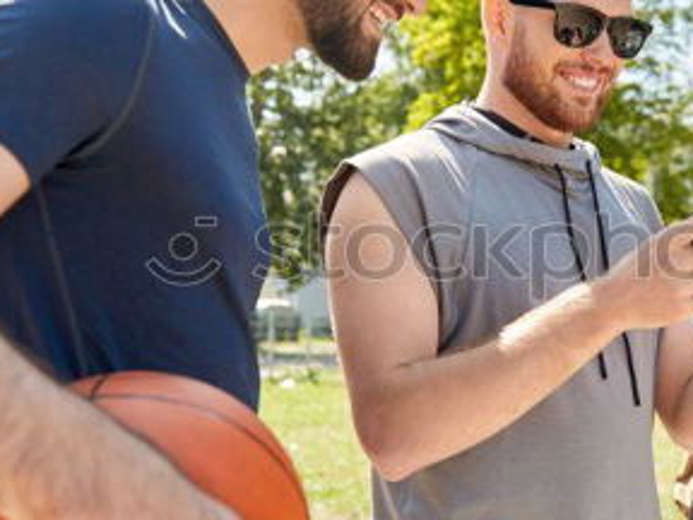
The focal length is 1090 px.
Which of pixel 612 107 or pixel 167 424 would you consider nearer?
pixel 167 424

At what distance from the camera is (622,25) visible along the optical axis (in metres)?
2.62

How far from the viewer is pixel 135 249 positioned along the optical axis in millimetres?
1706

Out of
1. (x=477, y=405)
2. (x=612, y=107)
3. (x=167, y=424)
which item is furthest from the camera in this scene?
(x=612, y=107)

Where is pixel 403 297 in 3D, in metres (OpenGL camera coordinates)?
(0.12, -0.08, -2.26)

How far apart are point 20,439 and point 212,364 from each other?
0.65 m

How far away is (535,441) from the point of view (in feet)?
7.57

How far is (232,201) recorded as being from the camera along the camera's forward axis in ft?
5.85

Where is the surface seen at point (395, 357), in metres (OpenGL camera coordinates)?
(0.10, -0.20, -2.21)

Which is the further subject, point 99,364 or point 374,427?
point 374,427

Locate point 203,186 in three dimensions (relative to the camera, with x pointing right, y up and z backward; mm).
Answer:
(-215, 113, -1729)

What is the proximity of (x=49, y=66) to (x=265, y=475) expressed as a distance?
0.63m

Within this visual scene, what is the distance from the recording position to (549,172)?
101 inches

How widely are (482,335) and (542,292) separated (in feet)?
0.58

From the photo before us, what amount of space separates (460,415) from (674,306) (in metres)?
0.47

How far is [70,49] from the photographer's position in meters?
1.54

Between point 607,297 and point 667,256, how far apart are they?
152 mm

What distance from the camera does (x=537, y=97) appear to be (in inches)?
102

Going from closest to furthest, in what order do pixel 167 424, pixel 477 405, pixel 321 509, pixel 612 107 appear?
pixel 167 424
pixel 477 405
pixel 321 509
pixel 612 107

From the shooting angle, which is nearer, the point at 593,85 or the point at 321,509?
the point at 593,85

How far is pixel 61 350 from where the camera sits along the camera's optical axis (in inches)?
67.9

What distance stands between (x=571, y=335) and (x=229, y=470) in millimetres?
789

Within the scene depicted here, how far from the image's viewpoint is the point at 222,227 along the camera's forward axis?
5.87 feet
